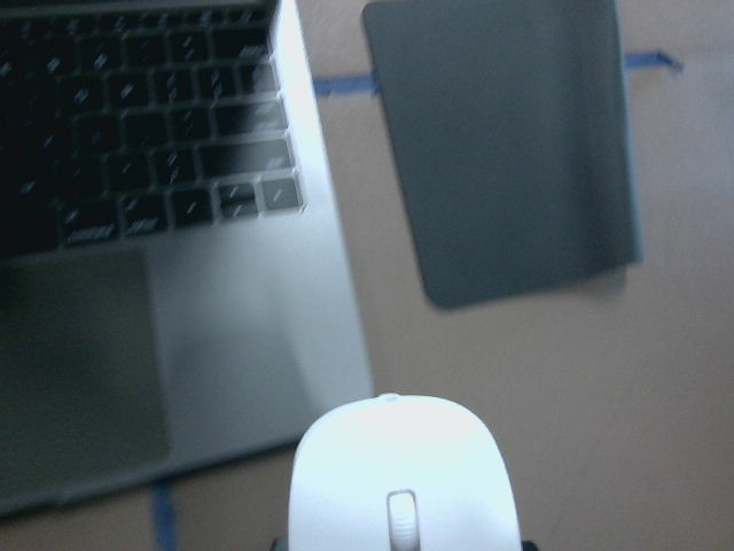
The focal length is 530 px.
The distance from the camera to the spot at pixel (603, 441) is 26cm.
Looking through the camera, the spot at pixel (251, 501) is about 22cm away.
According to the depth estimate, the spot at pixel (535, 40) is 29cm from the camera.
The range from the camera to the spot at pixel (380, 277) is 25cm.
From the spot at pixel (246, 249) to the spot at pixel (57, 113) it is 10cm.
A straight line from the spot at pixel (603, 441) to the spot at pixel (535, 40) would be 21cm long.
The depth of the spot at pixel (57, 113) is 23cm.
